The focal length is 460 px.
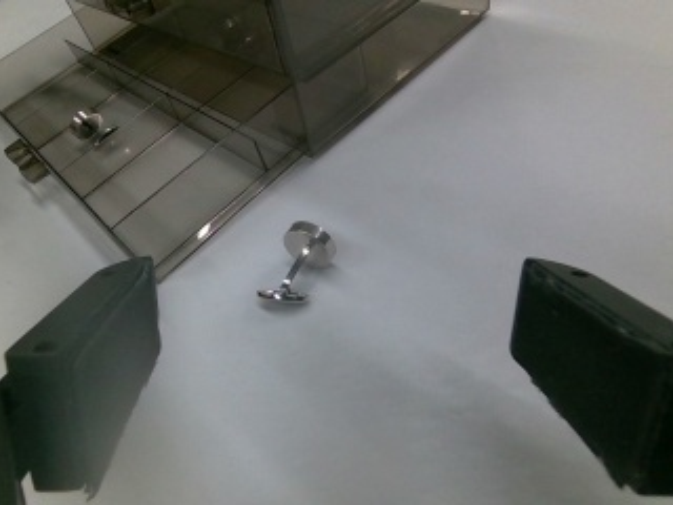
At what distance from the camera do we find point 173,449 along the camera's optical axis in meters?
0.129

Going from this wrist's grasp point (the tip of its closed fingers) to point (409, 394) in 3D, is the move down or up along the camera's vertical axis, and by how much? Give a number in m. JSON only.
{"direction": "down", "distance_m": 0.031}

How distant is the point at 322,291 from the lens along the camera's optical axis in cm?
15.5

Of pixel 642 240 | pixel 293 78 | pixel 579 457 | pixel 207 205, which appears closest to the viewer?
pixel 579 457

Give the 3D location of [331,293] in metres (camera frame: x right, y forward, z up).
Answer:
(-0.002, 0.154, -0.014)

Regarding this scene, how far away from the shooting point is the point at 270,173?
0.194 m

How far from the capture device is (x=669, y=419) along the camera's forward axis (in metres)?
0.066

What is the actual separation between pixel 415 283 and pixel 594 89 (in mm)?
117

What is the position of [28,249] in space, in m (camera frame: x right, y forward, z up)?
(-0.142, 0.196, 0.001)

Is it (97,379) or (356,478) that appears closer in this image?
(97,379)

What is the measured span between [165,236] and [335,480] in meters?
0.117

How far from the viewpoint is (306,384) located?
13.5cm

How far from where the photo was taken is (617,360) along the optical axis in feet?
0.233

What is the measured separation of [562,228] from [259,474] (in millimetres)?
120

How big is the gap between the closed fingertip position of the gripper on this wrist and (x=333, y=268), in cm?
4.8

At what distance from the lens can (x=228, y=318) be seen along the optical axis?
15.4cm

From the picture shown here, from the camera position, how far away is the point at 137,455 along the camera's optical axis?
0.425 ft

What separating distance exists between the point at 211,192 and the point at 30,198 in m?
0.106

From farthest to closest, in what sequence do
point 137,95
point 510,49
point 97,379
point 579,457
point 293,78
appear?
point 137,95 → point 510,49 → point 293,78 → point 579,457 → point 97,379

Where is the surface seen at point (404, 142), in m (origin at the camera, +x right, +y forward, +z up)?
(0.028, 0.194, 0.046)

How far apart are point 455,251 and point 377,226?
29 mm

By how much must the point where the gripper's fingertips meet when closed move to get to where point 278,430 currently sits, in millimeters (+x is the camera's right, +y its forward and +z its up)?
(-15, 15, -42)

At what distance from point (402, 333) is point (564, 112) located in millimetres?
116

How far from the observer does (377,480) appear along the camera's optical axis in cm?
11.6

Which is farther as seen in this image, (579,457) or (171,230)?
(171,230)

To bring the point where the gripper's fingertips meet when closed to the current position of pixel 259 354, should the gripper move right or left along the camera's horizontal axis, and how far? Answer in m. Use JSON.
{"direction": "left", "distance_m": 0.023}
